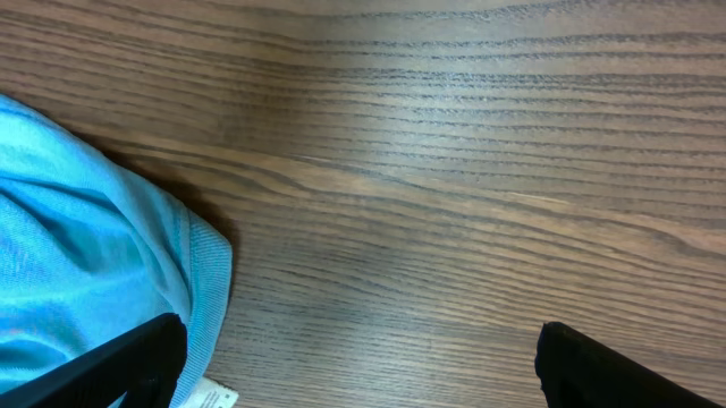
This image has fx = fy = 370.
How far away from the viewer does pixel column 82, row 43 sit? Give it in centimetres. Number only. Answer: 15.5
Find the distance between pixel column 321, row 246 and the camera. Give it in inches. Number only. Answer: 7.2
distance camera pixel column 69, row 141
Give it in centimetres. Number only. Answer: 15.2
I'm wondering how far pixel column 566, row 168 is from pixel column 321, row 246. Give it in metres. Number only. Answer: 0.126
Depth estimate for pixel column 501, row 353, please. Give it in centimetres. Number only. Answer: 20.2
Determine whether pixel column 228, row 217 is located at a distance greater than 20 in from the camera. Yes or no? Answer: no
